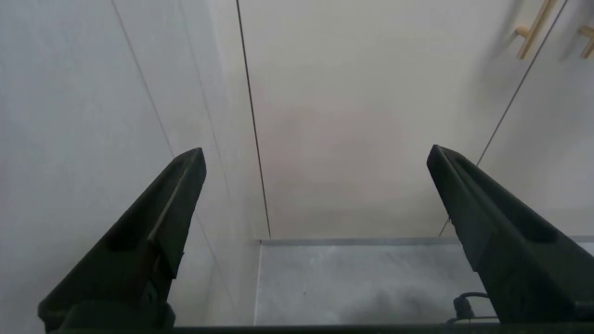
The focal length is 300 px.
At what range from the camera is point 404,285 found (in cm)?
73.4

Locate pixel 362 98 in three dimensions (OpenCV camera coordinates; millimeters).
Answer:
(100, -111, 458)

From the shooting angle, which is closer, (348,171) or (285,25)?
(285,25)

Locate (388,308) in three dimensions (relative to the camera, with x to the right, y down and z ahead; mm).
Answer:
(213, 317, 698)

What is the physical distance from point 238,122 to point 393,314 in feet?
1.806

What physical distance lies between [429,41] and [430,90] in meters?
0.077

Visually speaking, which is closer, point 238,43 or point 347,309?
point 238,43

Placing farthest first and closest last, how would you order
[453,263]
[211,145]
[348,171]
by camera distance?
1. [453,263]
2. [348,171]
3. [211,145]

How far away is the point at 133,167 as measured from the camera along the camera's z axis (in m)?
0.193

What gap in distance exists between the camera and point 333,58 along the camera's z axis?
1.364 ft

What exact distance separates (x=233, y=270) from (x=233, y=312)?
65mm

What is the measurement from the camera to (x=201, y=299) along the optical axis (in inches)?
12.94

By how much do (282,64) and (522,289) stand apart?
39.8cm

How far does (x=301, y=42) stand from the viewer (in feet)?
1.314

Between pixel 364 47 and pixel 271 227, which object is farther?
pixel 271 227

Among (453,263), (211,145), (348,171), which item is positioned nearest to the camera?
(211,145)

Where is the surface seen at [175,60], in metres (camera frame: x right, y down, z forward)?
(-0.106, -0.098, 0.264)

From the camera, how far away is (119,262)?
0.076 m

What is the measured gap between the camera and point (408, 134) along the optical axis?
1.657 ft

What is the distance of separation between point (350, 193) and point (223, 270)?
30.0 centimetres

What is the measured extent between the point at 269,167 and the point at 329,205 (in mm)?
165

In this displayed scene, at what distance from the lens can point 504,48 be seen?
1.320 ft

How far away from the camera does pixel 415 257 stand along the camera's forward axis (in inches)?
30.74
